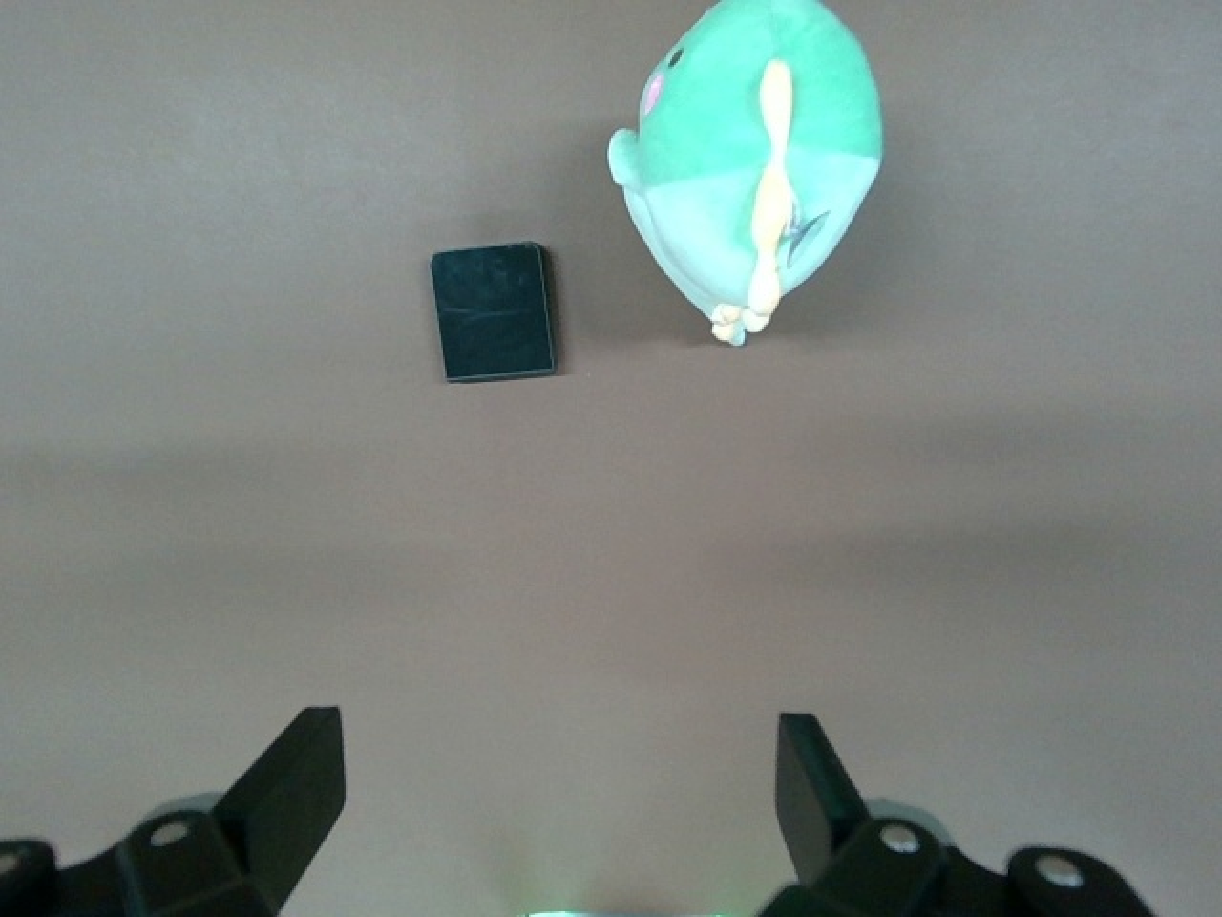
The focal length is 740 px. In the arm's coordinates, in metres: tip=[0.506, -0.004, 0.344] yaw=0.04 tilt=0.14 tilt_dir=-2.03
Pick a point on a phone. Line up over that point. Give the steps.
Phone: at (489, 291)
Going straight down, the gripper lands at: (629, 427)
Offset right in the picture ≈ -0.087 m
Offset up in the picture ≈ 0.092 m
Picture right, in the arm's axes = (cos(yaw), sin(yaw)) = (cos(0.04), sin(0.04)) = (0.999, 0.040)
Picture up, in the arm's axes = (-sin(yaw), cos(yaw)) = (-0.040, 0.999)
Move = offset right * picture right + offset up * picture up = -0.087 * (0.999, 0.040) + 0.092 * (-0.040, 0.999) = (-0.091, 0.088) m
Target = tip + move = (0.506, -0.004) + (-0.091, 0.088) = (0.415, 0.084) m
Distance to move = sqrt((-0.091)^2 + 0.088^2) = 0.127 m
Lined up already (within 0.02 m)? 0.127 >= 0.02, so no
